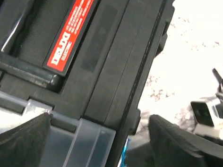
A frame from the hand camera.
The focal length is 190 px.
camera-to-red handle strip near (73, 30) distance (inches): 6.6
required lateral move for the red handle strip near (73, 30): left
